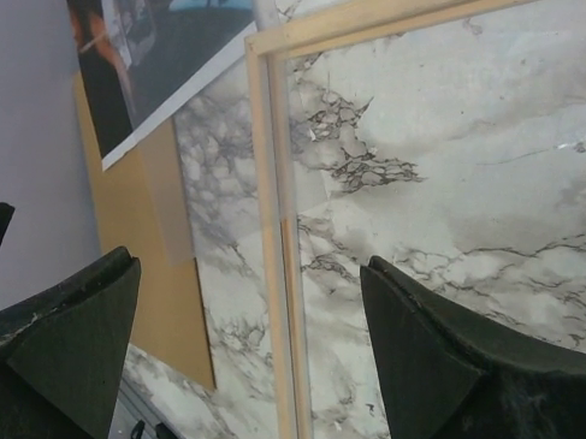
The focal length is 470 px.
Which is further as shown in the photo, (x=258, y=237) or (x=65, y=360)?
(x=258, y=237)

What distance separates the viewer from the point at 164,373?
2.045 ft

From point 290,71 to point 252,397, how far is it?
1.011 ft

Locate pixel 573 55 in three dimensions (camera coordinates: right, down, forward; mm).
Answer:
(118, -69, 202)

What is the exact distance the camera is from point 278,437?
437 millimetres

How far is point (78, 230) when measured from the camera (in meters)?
0.729

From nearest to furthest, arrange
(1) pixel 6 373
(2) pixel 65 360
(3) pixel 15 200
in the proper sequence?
(1) pixel 6 373 < (2) pixel 65 360 < (3) pixel 15 200

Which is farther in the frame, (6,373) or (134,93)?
(134,93)

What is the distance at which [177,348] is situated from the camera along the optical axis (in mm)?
568

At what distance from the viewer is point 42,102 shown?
665mm

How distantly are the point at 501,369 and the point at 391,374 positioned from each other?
0.186 feet

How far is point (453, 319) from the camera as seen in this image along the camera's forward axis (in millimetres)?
94

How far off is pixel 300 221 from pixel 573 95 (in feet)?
0.645

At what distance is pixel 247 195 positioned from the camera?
40.2 cm

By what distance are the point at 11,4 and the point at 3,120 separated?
162 millimetres

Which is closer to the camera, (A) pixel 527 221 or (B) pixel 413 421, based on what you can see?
(B) pixel 413 421

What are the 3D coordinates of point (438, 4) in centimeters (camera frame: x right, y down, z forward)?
(7.1, -10.5, 23.0)

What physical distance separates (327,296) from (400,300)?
244mm

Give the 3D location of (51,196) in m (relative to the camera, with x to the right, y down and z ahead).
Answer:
(-0.368, -0.035, 0.694)

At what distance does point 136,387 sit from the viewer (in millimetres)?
726

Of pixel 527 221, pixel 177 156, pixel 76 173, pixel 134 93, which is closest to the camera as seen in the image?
pixel 527 221

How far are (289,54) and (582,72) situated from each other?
183 millimetres

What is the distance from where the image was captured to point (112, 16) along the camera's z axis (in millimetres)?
540
